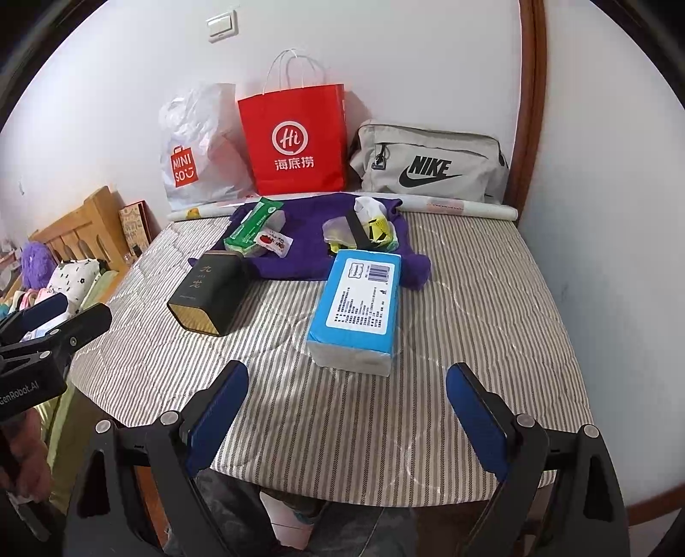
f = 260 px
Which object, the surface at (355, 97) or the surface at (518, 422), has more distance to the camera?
the surface at (355, 97)
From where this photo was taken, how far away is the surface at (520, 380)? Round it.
~28 cm
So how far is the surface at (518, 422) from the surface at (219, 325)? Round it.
~36 cm
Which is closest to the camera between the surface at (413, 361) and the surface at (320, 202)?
the surface at (413, 361)
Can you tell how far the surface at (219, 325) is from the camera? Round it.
~34 cm
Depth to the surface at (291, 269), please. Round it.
~40 cm
